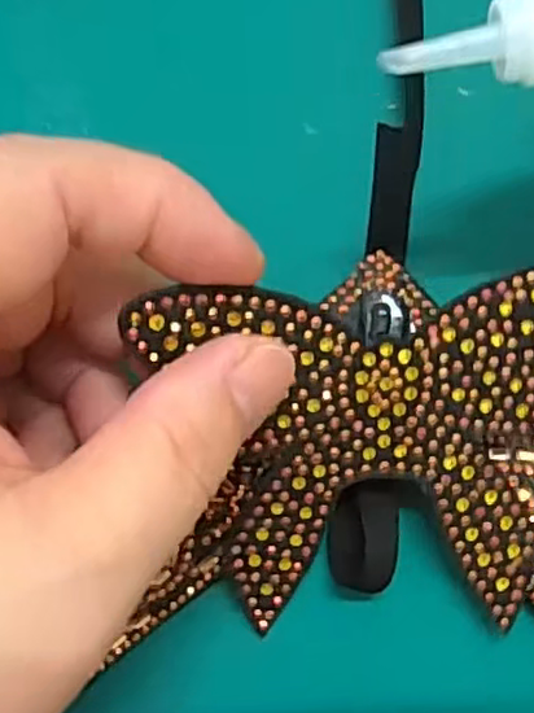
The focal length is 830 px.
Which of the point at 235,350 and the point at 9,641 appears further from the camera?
the point at 235,350

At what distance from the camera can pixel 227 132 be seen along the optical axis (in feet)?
0.65

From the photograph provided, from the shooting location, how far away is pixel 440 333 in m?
0.16

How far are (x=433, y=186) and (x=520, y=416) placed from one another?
5.6 cm

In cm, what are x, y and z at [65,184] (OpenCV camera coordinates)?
(-2.7, -2.3, 12.3)

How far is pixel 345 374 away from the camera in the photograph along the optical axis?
15.6 cm

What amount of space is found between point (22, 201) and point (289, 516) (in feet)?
0.26

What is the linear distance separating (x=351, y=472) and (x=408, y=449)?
0.041 feet

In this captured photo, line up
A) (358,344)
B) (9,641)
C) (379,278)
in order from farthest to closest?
(379,278) → (358,344) → (9,641)

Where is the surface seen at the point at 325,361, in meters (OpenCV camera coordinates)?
(0.011, 0.001, 0.155)

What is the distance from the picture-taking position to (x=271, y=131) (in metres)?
0.20

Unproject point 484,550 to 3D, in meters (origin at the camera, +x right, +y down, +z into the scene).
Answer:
(0.045, 0.040, 0.166)

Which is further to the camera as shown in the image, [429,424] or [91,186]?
[429,424]

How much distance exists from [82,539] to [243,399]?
3.6cm

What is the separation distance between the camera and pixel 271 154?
0.646 ft

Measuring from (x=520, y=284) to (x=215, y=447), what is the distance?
6.5cm

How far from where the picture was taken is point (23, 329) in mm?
142

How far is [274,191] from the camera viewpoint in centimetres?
19.6

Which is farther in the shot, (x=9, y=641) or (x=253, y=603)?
(x=253, y=603)

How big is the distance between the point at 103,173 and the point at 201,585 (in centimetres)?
8.9

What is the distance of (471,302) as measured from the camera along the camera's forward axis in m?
0.15

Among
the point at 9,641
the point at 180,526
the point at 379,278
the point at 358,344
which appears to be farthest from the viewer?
the point at 379,278

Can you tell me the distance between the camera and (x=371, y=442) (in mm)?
162
